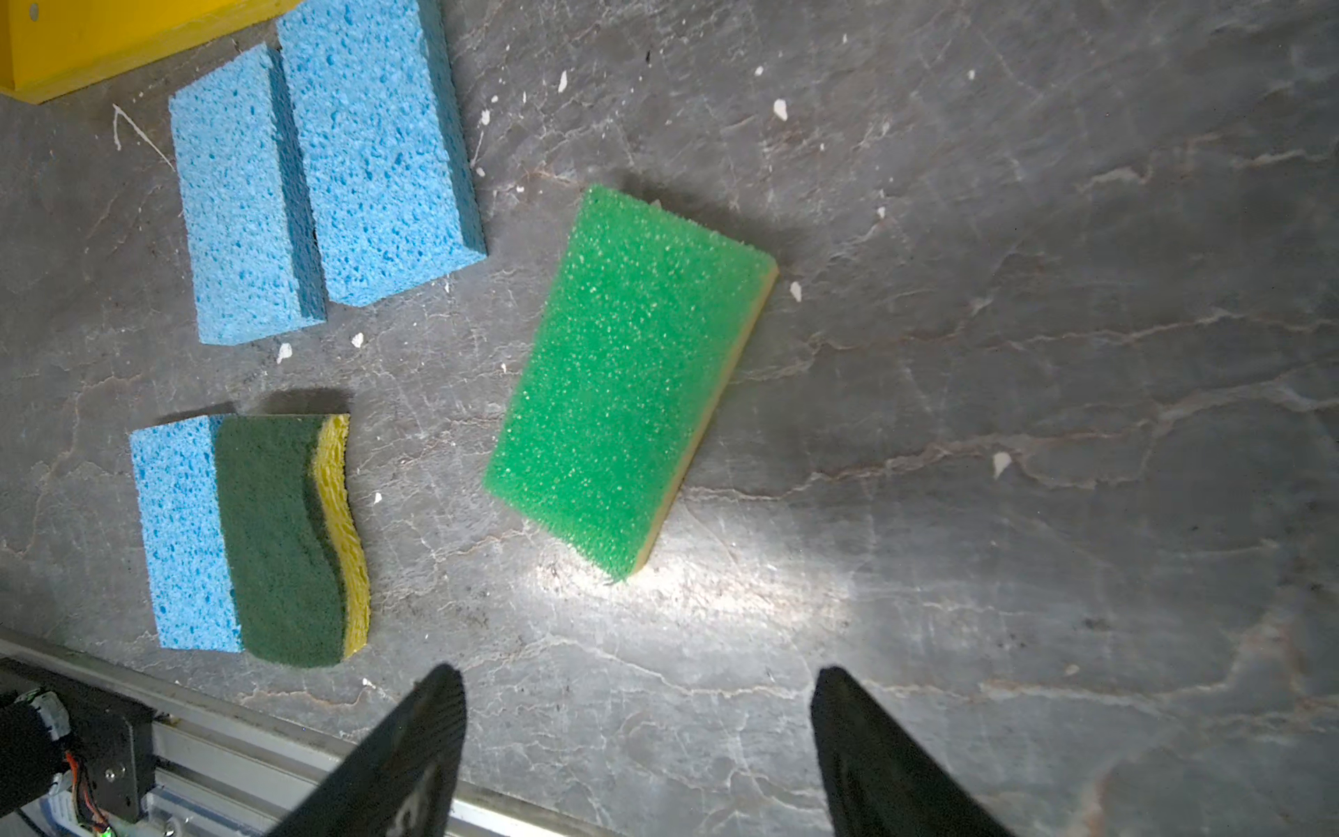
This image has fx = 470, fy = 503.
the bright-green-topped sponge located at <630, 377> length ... 11.2 centimeters
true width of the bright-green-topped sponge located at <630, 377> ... 6.8 centimeters
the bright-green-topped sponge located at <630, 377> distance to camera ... 15.9 centimeters
